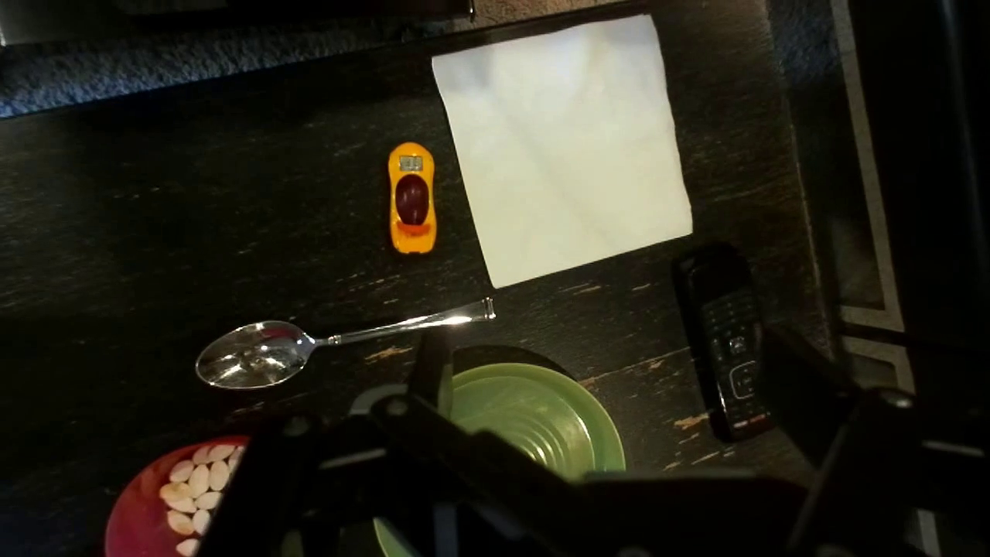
Q: The orange toy less wide than 0.06 meters?
Options: No | Yes
A: Yes
Q: If you measured straight from the orange toy @ (411, 159) to the green plate @ (520, 401) with a ruler, what would you get?
Options: 1.43 meters | 0.19 meters | 0.73 meters | 0.37 meters
A: 0.19 meters
Q: Quick check: how far is the spoon @ (256, 357) from the red bowl @ (139, 536)?
Options: 0.09 meters | 0.14 meters
A: 0.14 meters
